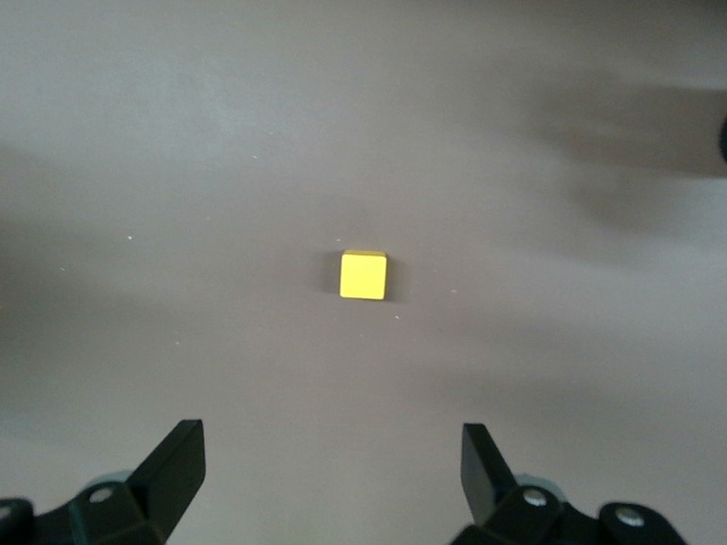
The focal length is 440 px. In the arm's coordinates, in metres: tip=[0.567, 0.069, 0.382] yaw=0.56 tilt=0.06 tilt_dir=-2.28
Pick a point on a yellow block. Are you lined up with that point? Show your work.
Yellow block: pixel (361, 267)
Spot straight below the gripper: (372, 285)
Gap right in the picture: about -0.011 m
Gap up in the picture: about 0.021 m
Picture right, in the arm's axes = (cos(yaw), sin(yaw)) = (cos(0.56), sin(0.56)) = (0.847, 0.531)
Picture up, in the arm's axes = (-sin(yaw), cos(yaw)) = (-0.531, 0.847)
Move = gap right * picture right + gap up * picture up = -0.011 * (0.847, 0.531) + 0.021 * (-0.531, 0.847) = (-0.020, 0.012) m
New position = tip + move = (0.567, 0.069) + (-0.020, 0.012) = (0.547, 0.081) m
Length of the move = sqrt((-0.020)^2 + 0.012^2) = 0.023 m
Lined up (within 0.02 m)? 0.023 >= 0.02, so no
